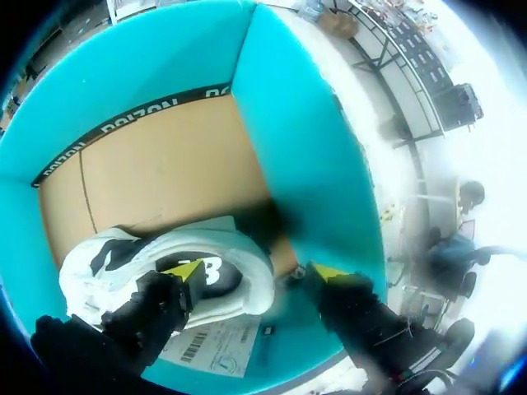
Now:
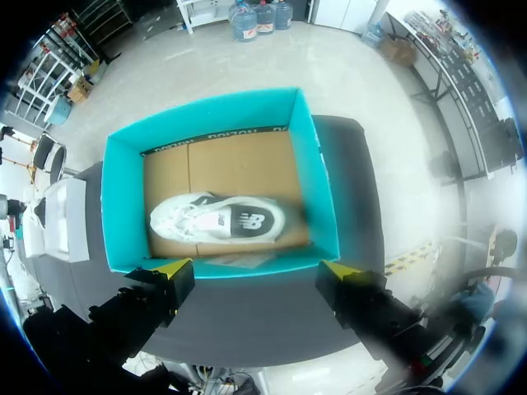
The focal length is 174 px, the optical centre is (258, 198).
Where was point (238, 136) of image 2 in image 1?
[147, 117]
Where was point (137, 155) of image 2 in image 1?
[27, 188]
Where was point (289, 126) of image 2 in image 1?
[233, 83]
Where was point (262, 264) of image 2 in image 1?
[251, 355]
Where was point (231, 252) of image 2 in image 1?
hidden
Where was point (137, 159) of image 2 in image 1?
[30, 194]
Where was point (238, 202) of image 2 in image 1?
[162, 253]
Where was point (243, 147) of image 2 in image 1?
[158, 134]
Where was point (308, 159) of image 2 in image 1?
[290, 130]
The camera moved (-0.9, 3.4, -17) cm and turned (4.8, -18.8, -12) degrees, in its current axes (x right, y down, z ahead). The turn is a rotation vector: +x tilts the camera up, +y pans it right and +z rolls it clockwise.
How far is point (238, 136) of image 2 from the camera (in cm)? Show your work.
Match in image 1: (147, 117)
Lens distortion: too large to triangulate
Depth ~ 39.7 cm
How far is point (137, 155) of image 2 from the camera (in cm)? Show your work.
Match in image 1: (27, 188)
Lens distortion: too large to triangulate
Depth ~ 36.5 cm
